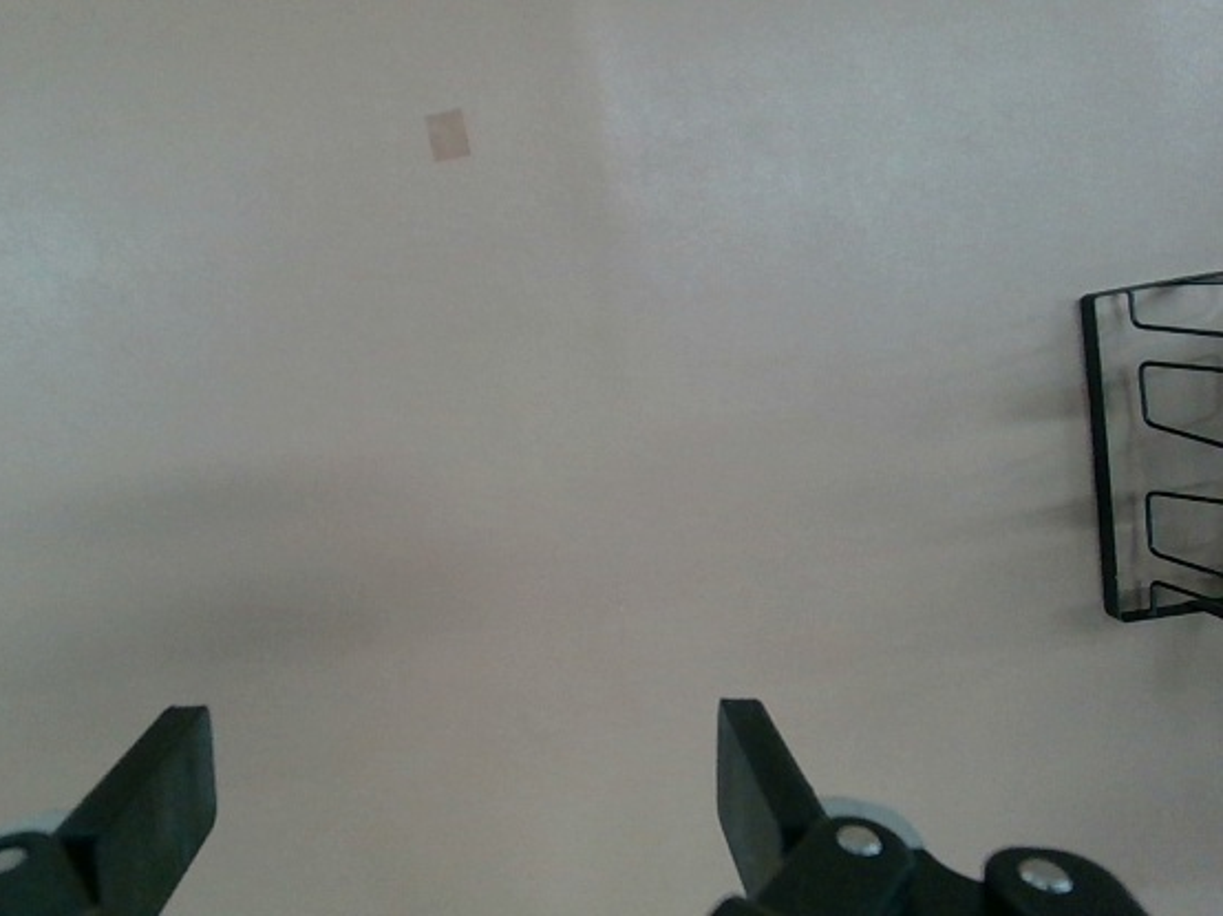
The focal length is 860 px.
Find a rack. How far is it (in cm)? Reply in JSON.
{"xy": [1151, 336], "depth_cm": 56.7}
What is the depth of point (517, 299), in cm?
55.8
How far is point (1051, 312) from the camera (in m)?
0.565
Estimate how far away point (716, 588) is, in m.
0.582
